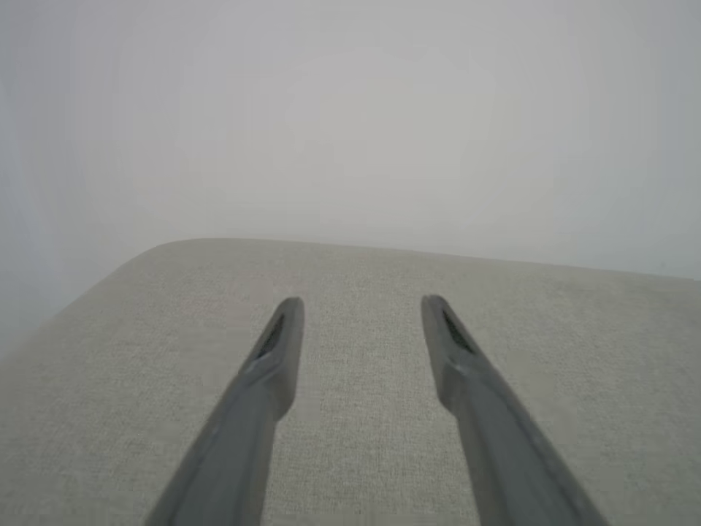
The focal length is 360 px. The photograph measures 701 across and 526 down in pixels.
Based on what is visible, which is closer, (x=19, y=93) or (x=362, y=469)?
(x=362, y=469)

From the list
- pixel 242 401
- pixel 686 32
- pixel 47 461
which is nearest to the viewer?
pixel 242 401

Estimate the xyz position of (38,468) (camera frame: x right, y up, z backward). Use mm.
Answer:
(-187, -123, -215)

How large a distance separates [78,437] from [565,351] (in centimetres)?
37.3

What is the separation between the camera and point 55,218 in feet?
2.241

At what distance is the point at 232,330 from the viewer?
1.079ft

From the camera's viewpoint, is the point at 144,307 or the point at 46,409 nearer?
the point at 46,409

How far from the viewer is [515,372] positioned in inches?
11.34

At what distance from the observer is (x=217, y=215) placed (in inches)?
26.26

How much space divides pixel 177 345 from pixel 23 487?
0.129 meters

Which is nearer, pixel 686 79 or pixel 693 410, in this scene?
pixel 693 410

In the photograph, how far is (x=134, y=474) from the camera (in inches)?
8.47

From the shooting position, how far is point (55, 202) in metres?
0.668

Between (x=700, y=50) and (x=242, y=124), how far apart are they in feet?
2.411

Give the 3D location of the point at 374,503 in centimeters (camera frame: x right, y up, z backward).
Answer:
(1.4, -13.9, -20.8)

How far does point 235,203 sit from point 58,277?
0.429 metres

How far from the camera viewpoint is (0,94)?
22.61 inches

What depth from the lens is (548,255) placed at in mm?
677

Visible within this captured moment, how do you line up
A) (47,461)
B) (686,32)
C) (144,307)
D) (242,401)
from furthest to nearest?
(686,32) > (144,307) > (47,461) > (242,401)

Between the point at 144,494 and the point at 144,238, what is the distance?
591 millimetres

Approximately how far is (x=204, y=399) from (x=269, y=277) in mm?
174

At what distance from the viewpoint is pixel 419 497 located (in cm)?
21.1

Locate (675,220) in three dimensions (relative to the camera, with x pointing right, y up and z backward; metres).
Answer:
(0.619, 0.079, -0.638)
